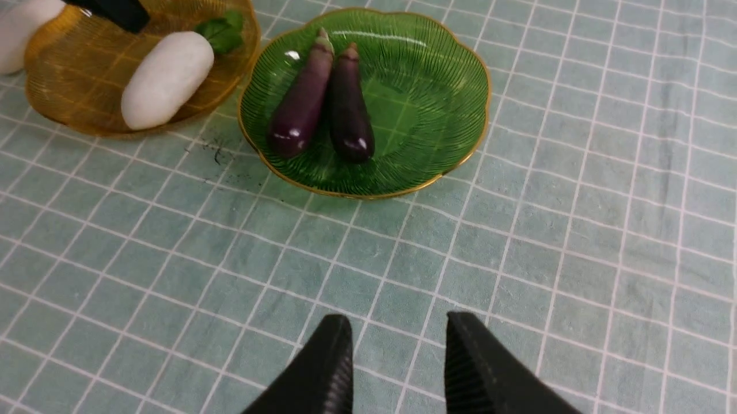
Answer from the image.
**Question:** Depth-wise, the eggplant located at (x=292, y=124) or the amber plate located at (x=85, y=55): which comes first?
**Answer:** The eggplant

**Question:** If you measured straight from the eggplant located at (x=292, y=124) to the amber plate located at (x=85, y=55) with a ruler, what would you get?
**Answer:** 0.294 m

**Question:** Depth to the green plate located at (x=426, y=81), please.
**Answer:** 0.570 m

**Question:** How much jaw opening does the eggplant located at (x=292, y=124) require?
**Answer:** 0.037 m

